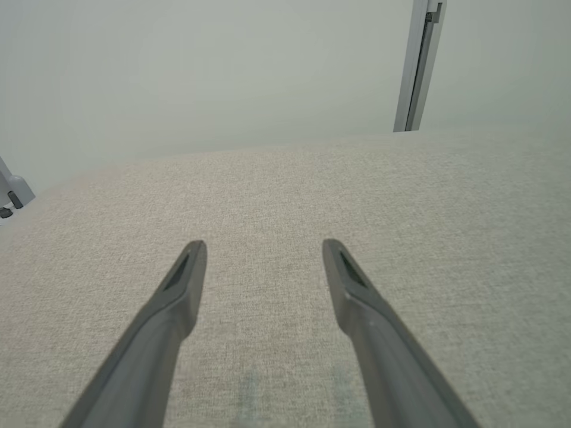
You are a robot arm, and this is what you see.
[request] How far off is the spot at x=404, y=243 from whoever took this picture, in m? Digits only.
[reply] 0.216
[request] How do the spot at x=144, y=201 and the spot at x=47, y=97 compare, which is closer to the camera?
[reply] spot at x=144, y=201
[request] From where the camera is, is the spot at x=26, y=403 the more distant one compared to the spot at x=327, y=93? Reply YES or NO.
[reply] NO
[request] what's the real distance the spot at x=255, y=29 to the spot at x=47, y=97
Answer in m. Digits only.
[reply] 0.475
